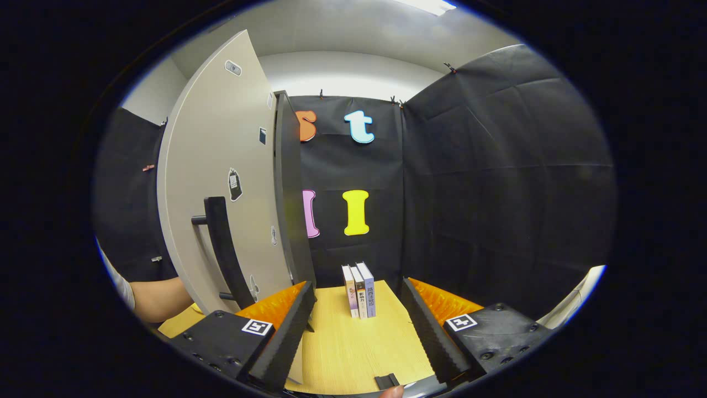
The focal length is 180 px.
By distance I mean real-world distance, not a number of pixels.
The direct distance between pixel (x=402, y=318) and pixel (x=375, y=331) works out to 10.5 cm.
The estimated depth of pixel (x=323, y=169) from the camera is 83.0 cm.
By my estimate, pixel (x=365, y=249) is 90.4 cm from the camera.
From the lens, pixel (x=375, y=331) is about 39.7 cm away.
